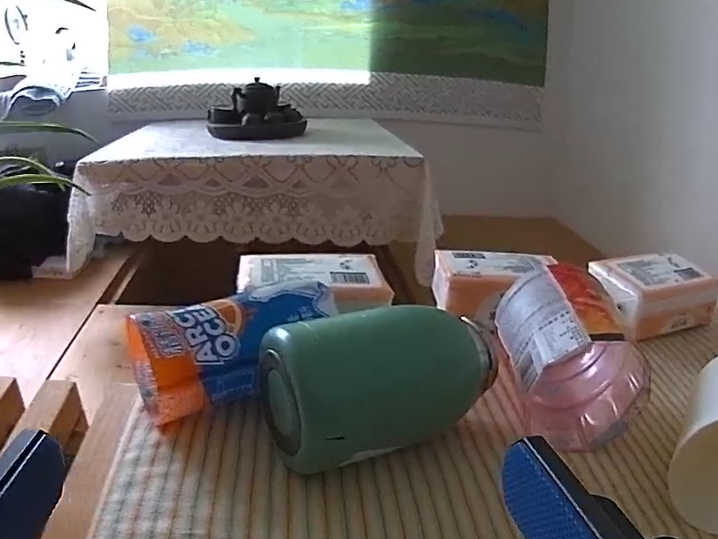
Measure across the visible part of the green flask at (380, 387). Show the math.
Real span: about 7.2 cm
Edges: (366, 312), (392, 450)
Span in pixels = sqrt((392 - 366)^2 + (450 - 312)^2) = 140 px
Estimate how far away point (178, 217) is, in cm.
107.8
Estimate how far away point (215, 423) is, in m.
0.31
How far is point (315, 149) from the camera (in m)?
1.09
